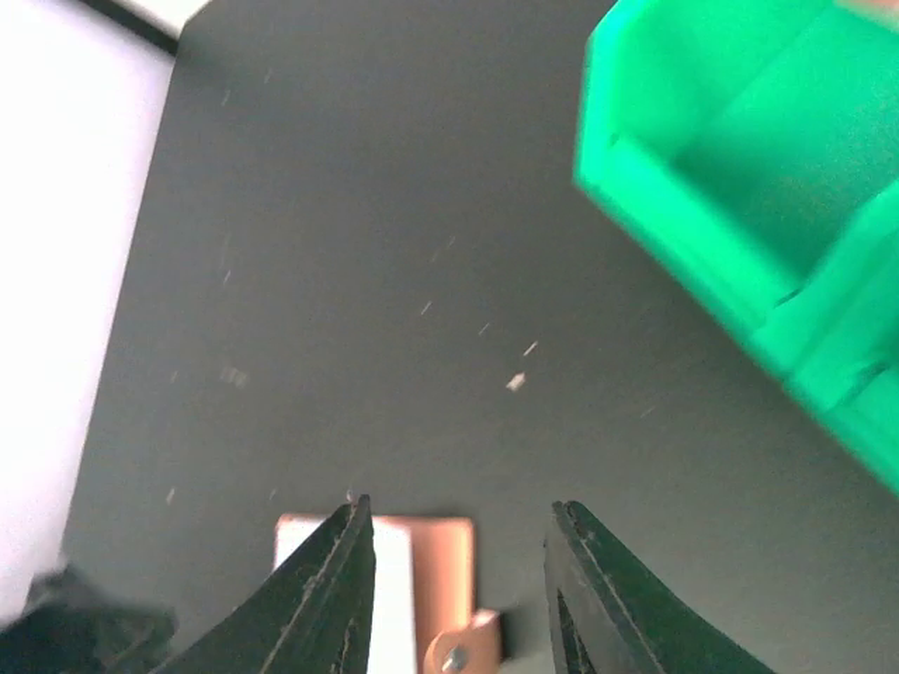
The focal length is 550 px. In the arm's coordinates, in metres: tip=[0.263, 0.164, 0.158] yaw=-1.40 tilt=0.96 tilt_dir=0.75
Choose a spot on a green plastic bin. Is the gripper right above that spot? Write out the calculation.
Green plastic bin: pixel (738, 143)
Where the gripper would land: (703, 517)
Error right in the image ≈ 0.035 m
Error up in the image ≈ 0.147 m
Image right, in the arm's axes = (cos(yaw), sin(yaw)) = (cos(-1.40), sin(-1.40)) = (0.170, -0.985)
Image up, in the arm's axes = (-sin(yaw), cos(yaw)) = (0.985, 0.170)
Move = error right × image right + error up × image up = 0.035 × (0.170, -0.985) + 0.147 × (0.985, 0.170) = (0.151, -0.009) m
Target = tip + move = (0.263, 0.164) + (0.151, -0.009) = (0.414, 0.155) m
Distance to move = √(0.151² + (-0.009)²) = 0.151 m
Lined up (within 0.02 m)? 0.151 ≥ 0.02, so no
